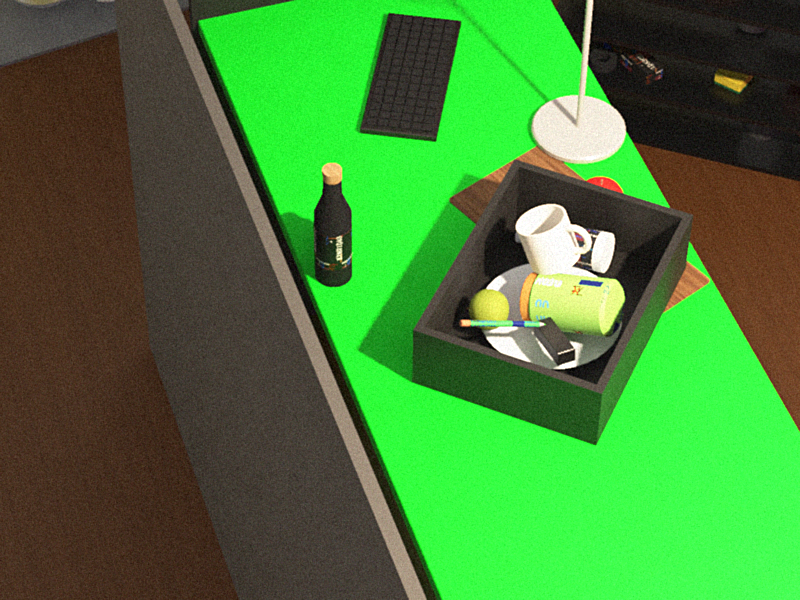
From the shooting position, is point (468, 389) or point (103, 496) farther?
point (103, 496)

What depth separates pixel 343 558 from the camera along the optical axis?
3.250 meters

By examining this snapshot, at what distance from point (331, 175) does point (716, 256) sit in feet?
5.154

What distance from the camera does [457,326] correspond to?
3.719 meters

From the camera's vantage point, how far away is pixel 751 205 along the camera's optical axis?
16.708ft

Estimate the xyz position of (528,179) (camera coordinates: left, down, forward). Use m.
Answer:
(-0.204, -0.192, 3.804)

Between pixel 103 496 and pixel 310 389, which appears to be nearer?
pixel 310 389

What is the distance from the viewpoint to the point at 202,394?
13.859 ft

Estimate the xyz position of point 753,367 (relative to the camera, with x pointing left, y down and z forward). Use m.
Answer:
(-0.543, 0.104, 3.675)

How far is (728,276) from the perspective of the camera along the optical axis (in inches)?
194.97

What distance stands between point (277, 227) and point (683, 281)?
3.626 ft

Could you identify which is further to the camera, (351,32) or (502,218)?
(351,32)

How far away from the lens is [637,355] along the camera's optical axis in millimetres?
3651

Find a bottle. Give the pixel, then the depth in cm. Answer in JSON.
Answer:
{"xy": [332, 231], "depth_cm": 368.6}

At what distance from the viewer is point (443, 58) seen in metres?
4.122

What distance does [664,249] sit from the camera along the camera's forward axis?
378.5 cm

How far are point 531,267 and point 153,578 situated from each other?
113.6cm

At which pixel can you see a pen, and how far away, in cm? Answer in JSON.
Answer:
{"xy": [500, 323], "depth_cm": 358.7}

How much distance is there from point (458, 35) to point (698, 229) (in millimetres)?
1066
